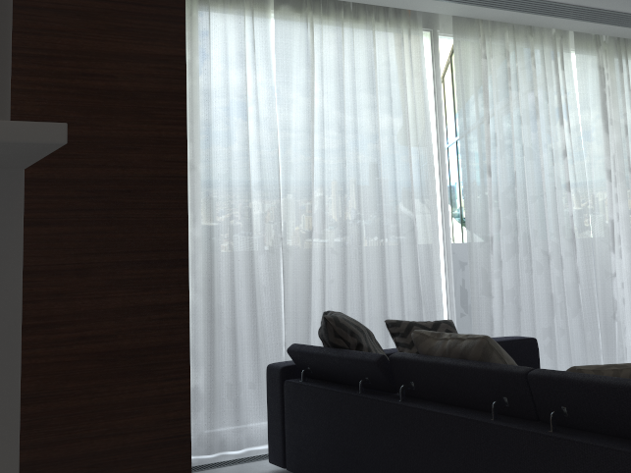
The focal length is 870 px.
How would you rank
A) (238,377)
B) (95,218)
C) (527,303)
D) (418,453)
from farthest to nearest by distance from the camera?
(527,303), (238,377), (418,453), (95,218)

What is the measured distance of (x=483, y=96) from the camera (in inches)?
222

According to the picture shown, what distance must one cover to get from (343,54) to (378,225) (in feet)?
3.50

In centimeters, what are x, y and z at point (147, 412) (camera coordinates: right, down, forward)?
(-53, 55, 289)

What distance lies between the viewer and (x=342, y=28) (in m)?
5.24

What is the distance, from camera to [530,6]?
5.38m

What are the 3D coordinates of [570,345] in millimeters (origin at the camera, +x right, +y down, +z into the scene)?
(1724, 734, 5921)

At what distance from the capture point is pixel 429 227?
551cm

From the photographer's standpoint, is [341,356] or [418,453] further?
[341,356]

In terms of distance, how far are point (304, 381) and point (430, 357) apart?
0.95 meters

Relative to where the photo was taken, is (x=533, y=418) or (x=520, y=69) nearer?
(x=533, y=418)

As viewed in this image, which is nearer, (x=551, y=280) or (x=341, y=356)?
(x=341, y=356)

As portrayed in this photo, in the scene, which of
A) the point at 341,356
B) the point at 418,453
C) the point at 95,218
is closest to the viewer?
the point at 95,218

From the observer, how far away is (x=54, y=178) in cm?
277

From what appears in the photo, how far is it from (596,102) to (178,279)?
4.27 meters

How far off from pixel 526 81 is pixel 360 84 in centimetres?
131

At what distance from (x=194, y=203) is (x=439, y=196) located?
170 cm

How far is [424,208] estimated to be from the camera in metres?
5.48

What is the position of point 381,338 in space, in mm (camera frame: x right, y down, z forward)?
(396, 598, 5292)

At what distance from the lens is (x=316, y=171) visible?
518 centimetres

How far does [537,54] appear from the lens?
5995 mm

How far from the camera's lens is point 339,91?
17.1ft

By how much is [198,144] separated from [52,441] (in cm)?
235
